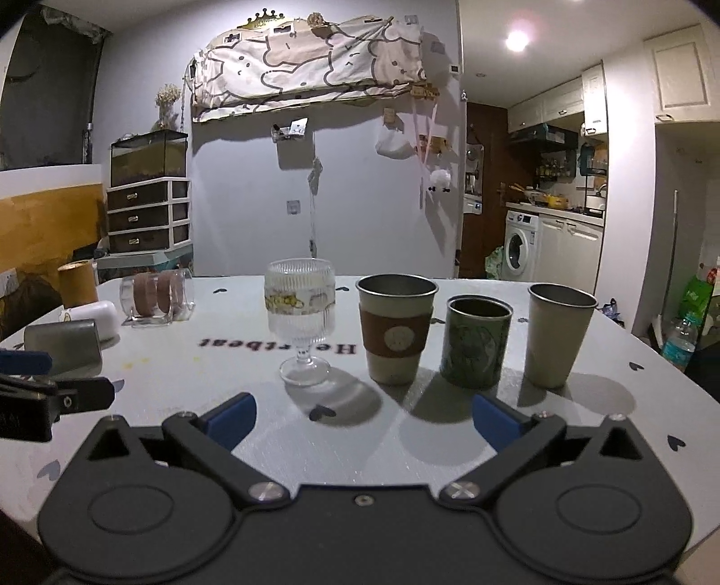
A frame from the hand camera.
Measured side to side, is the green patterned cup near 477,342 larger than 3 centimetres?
yes
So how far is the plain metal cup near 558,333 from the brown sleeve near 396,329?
approx. 17.2 centimetres
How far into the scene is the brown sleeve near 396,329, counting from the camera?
approx. 32.0 centimetres
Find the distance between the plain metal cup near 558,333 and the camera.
approx. 30.8 centimetres
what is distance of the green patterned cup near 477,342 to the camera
approx. 32.7 centimetres
